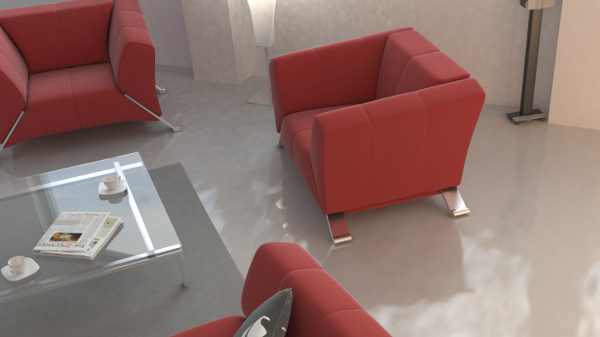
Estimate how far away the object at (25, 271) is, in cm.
354.0
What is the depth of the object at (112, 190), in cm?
412.8
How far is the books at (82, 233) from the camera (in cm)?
377.8
